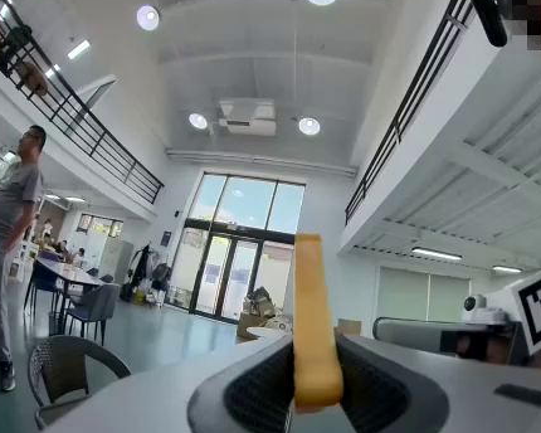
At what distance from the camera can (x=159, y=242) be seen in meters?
5.33

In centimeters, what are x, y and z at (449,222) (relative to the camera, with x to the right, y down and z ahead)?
(281.9, -0.4, 221.8)

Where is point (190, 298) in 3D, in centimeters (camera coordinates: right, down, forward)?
(-226.5, 219.0, 486.1)

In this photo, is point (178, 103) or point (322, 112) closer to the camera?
point (322, 112)

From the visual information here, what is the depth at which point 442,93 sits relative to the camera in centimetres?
96.2

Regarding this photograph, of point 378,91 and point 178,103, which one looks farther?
point 178,103

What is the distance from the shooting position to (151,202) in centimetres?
581.0

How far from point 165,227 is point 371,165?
18.521 ft

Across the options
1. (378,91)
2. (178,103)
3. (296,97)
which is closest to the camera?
(378,91)

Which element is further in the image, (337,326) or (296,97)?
(296,97)

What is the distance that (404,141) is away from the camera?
1625 mm

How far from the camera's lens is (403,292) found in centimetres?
388.9

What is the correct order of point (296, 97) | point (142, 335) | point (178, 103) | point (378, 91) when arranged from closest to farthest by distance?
point (142, 335)
point (378, 91)
point (296, 97)
point (178, 103)

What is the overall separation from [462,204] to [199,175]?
658.9cm

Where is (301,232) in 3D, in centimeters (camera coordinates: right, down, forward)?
(80.9, 41.1, 496.5)

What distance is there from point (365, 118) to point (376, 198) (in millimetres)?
2878

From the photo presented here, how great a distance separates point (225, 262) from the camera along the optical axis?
5120 millimetres

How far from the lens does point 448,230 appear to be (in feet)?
8.02

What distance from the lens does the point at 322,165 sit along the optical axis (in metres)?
5.22

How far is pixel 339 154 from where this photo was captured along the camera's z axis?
543.2cm

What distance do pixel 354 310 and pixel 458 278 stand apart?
3.59 m

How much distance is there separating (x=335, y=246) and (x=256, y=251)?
6.991 ft

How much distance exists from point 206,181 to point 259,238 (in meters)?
2.73
